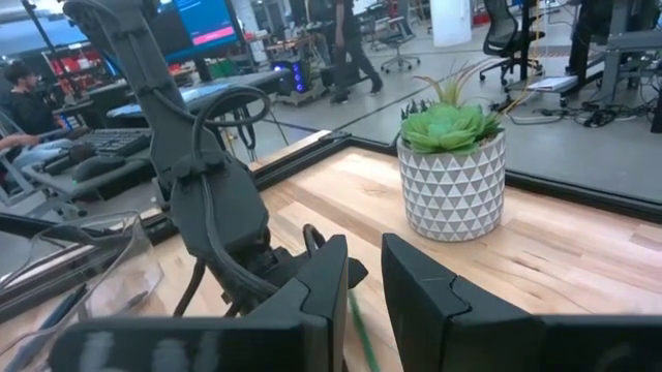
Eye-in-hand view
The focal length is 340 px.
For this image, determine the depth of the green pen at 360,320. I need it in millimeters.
364 millimeters
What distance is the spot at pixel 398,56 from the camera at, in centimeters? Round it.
553 centimeters
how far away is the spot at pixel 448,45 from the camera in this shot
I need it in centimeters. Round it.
557 centimeters
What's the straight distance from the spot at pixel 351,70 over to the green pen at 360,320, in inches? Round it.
194 inches
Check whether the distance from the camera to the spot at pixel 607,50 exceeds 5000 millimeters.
nope
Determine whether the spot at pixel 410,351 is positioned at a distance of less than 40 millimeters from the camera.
nope
